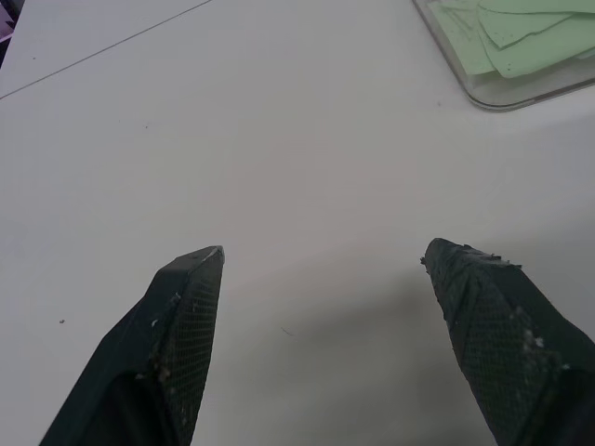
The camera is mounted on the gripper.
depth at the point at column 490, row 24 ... 14cm.
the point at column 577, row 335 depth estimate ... 6cm.
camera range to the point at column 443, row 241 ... 10cm.
